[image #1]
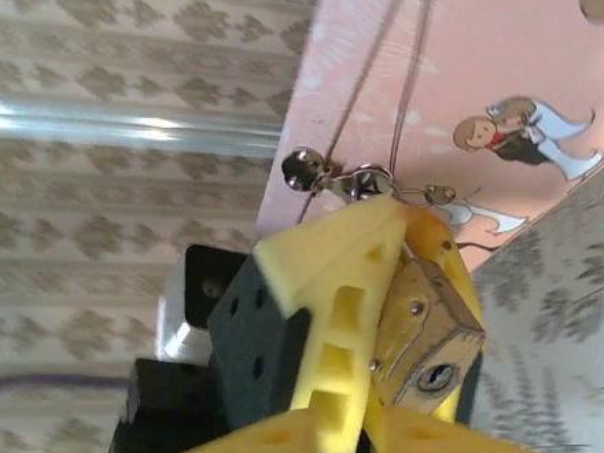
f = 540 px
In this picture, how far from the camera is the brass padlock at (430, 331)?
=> 10.9 cm
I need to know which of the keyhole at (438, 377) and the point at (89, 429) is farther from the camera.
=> the point at (89, 429)
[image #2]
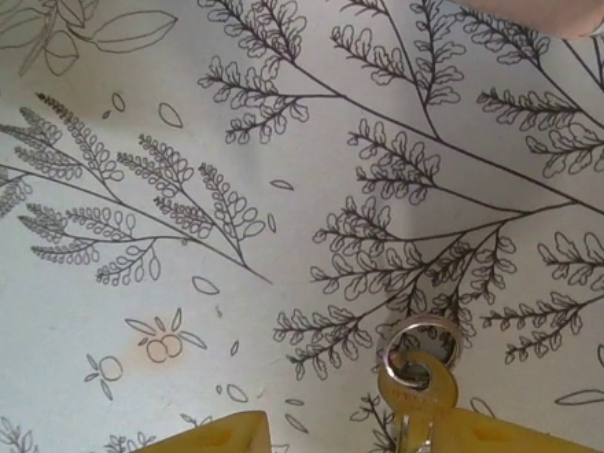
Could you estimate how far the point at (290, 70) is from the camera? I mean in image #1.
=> 77.9 cm
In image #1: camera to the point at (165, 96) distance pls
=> 82.7 cm
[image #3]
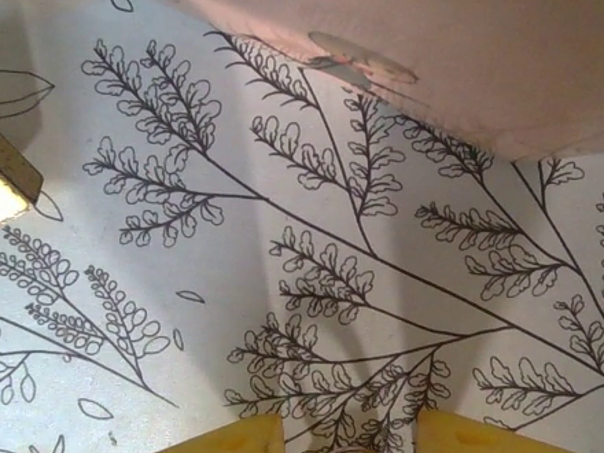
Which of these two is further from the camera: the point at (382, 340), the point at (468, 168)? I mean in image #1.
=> the point at (468, 168)
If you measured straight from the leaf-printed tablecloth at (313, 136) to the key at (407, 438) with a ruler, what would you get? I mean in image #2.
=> 6.2 cm
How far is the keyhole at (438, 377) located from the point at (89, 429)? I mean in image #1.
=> 69.1 cm
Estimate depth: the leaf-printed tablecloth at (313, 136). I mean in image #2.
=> 10.7 cm
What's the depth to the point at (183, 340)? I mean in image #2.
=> 11.8 cm
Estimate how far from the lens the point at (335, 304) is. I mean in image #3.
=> 9.2 cm
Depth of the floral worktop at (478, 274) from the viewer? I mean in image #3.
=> 9.0 cm
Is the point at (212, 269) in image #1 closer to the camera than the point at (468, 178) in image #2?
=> nope
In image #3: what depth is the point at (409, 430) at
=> 9.3 cm
